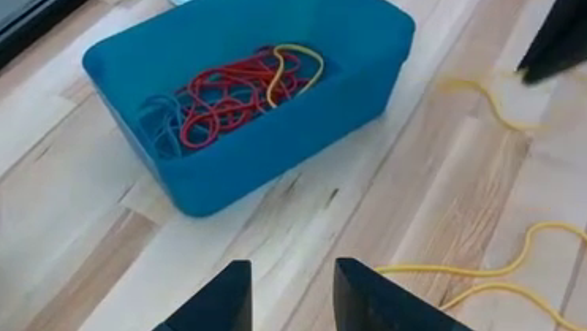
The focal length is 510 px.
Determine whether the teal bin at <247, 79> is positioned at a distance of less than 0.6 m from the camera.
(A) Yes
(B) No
A

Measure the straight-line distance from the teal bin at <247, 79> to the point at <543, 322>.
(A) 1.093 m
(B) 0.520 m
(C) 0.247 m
C

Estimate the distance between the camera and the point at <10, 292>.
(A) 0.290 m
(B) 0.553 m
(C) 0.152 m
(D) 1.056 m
A

